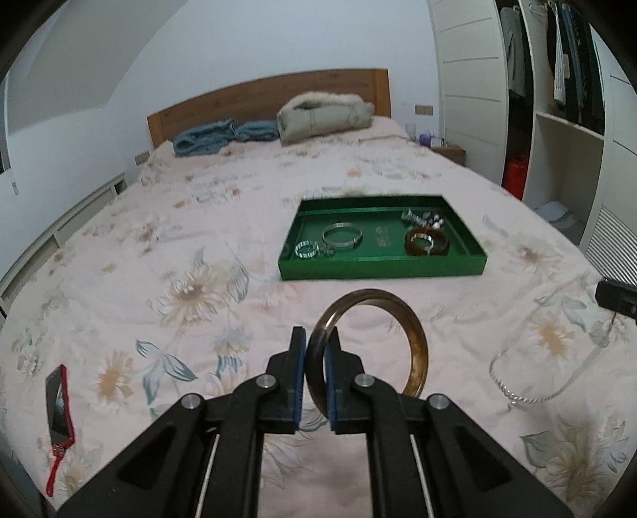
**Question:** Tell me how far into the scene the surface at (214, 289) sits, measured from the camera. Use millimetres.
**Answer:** Around 336 mm.

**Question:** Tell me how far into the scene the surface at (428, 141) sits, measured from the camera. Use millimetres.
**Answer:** Around 1429 mm.

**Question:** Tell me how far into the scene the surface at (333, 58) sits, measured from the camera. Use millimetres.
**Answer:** Around 1267 mm.

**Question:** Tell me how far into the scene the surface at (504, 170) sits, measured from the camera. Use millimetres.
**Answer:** Around 1110 mm.

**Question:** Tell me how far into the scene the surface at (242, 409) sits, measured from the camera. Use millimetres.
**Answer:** Around 63 mm.

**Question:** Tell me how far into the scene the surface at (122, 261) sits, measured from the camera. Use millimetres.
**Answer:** Around 457 mm.

